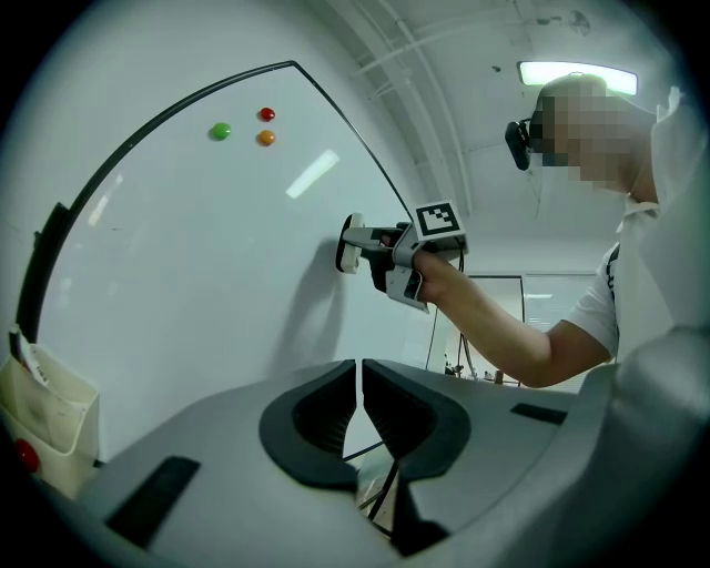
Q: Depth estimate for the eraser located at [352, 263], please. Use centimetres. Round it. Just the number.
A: 28
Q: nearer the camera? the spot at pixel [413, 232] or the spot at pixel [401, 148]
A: spot at pixel [413, 232]
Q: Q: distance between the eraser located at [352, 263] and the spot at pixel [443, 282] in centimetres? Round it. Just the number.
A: 15
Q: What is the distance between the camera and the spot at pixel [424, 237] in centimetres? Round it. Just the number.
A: 21
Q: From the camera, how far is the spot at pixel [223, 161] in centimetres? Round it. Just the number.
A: 18
